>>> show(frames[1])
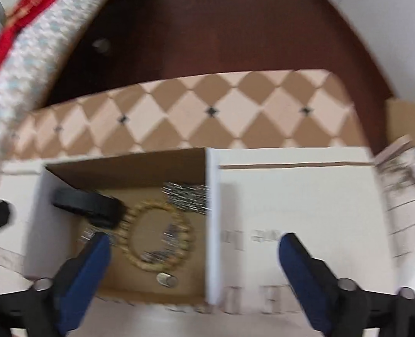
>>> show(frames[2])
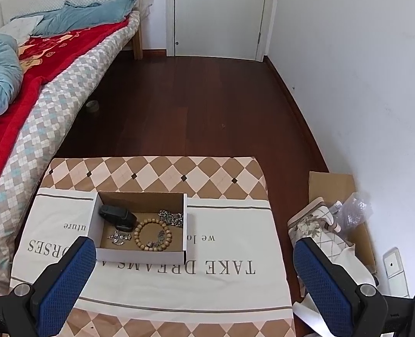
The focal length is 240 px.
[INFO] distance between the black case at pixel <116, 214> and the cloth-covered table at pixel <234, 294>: 271 millimeters
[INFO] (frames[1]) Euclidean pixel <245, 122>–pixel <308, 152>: 83 millimeters
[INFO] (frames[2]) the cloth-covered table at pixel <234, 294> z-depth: 395 millimeters
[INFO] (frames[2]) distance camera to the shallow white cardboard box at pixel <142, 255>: 380 millimeters
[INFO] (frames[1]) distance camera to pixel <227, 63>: 974 millimeters
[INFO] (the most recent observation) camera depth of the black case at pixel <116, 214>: 431 millimeters
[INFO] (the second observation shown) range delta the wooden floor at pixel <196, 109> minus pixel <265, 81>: -372 millimeters
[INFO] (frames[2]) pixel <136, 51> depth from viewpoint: 1995 millimeters
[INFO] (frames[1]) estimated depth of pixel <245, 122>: 281 millimeters
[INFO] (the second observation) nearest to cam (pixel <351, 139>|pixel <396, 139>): pixel <396, 139>
